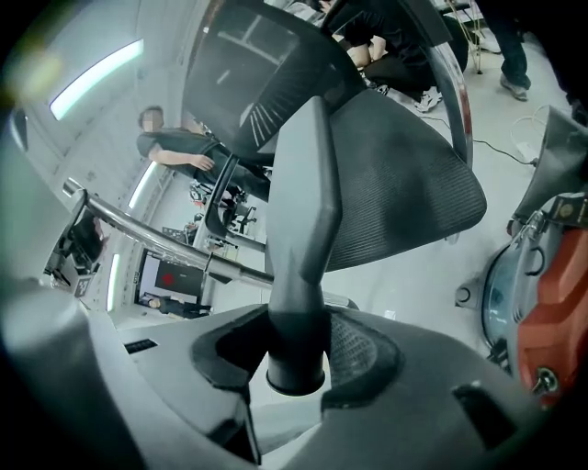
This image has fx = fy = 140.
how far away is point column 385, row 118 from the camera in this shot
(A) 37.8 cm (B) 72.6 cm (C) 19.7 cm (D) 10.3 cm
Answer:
(C)
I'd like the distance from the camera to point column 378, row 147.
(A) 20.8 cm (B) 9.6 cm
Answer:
(A)
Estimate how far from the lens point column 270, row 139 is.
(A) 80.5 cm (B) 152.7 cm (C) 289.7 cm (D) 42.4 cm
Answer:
(D)
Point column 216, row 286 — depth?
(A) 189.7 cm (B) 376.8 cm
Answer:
(B)
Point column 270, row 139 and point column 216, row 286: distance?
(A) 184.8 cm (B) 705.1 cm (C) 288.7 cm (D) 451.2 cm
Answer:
(D)
